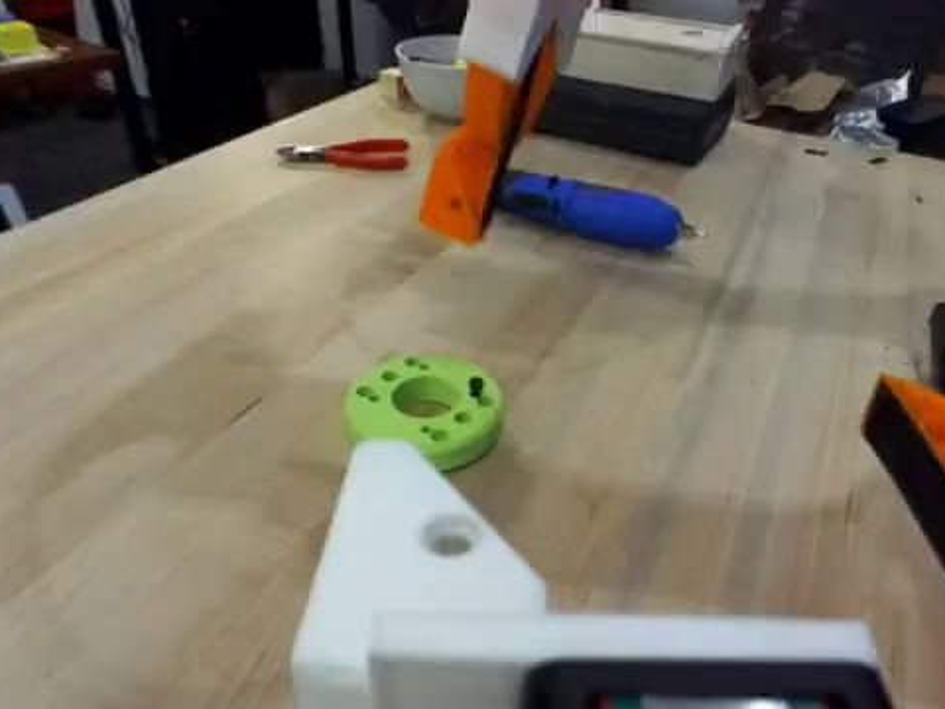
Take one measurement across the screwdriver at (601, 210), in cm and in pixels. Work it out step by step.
Actual size ≈ 4.6 cm
Endpoints: (595, 241), (606, 187)
Size in pixels = √((606 − 595)² + (241 − 187)²) = 55 px
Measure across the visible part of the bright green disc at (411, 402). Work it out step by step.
Actual size ≈ 9.1 cm
Endpoints: (353, 383), (499, 431)
Size in pixels = √((499 − 353)² + (431 − 383)²) = 154 px
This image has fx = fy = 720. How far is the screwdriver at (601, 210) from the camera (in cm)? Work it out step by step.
Distance = focal length × actual size ÷ size in pixels = 720 × 4.6 ÷ 55 = 60.2 cm
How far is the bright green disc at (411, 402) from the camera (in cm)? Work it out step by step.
Distance = focal length × actual size ÷ size in pixels = 720 × 9.1 ÷ 154 = 42.5 cm
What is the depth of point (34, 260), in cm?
54.2
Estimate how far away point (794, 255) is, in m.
0.63
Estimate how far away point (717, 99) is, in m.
0.79
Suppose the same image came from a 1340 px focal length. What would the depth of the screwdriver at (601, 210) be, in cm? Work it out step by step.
Distance = focal length × actual size ÷ size in pixels = 1340 × 4.6 ÷ 55 = 112.1 cm
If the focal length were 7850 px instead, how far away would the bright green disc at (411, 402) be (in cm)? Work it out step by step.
Distance = focal length × actual size ÷ size in pixels = 7850 × 9.1 ÷ 154 = 463.9 cm
